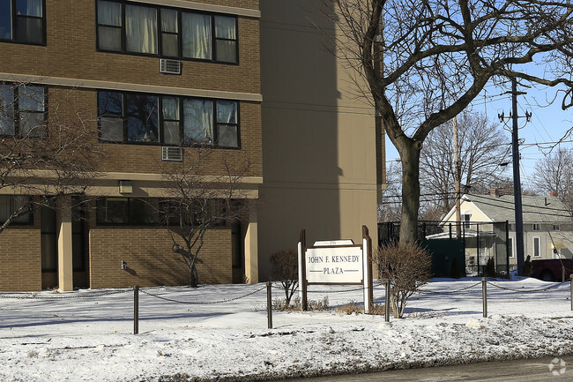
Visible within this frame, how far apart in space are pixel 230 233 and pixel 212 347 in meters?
16.4

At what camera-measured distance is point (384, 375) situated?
11.7 metres

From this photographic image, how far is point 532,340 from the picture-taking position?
14.5 meters

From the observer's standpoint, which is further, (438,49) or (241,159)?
(241,159)

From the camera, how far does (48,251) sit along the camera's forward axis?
86.1 ft

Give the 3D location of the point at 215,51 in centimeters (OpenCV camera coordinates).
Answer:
(-253, -497, 2827)

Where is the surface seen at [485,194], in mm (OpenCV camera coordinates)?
(17289, 307, 68938)

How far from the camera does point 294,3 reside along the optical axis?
1282 inches

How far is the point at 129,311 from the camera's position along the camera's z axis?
18.8 meters

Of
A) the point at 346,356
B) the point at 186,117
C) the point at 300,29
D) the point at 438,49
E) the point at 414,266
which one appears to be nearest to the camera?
the point at 346,356

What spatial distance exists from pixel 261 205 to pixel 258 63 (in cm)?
547

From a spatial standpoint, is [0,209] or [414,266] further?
[0,209]

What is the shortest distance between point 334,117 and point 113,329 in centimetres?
1978

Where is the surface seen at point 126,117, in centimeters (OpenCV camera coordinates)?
(-530, -243, 2628)

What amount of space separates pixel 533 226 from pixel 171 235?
156 feet

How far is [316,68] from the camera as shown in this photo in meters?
32.8

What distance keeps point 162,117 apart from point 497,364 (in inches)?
673

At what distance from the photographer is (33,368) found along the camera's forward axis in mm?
11062

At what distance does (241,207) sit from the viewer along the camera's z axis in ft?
92.4

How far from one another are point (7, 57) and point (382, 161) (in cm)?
1705

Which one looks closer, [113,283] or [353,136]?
[113,283]

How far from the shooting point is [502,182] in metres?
70.9

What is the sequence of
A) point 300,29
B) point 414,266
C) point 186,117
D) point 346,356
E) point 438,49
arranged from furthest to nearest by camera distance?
point 300,29, point 186,117, point 438,49, point 414,266, point 346,356
